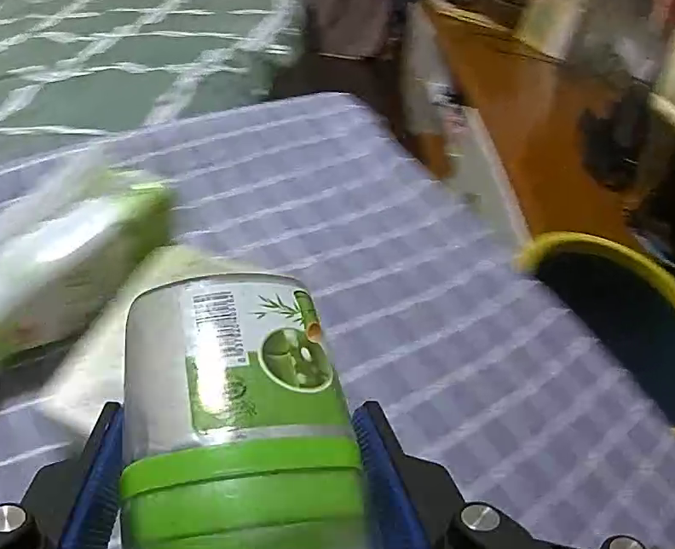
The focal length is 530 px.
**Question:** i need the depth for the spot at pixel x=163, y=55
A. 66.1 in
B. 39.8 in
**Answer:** B

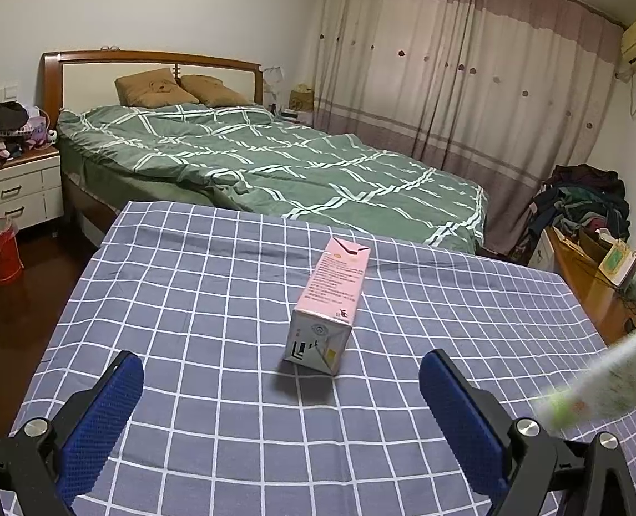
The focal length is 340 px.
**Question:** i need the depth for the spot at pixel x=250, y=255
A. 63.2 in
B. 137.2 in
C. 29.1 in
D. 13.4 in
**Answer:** D

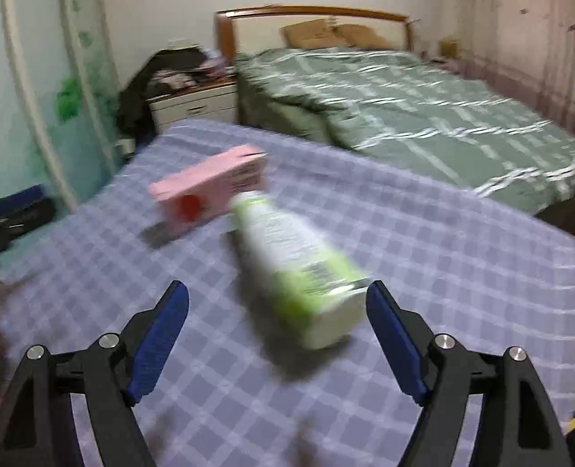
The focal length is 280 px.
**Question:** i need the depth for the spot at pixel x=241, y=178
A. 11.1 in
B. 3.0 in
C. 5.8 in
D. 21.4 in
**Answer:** A

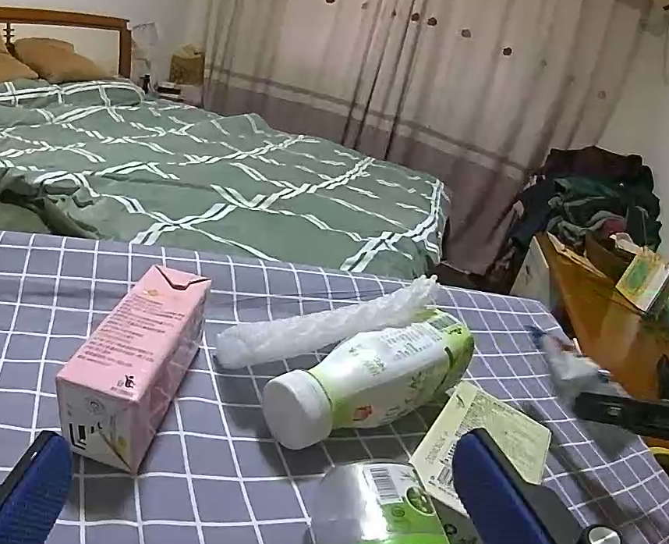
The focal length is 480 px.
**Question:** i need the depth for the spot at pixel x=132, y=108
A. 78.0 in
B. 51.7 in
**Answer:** A

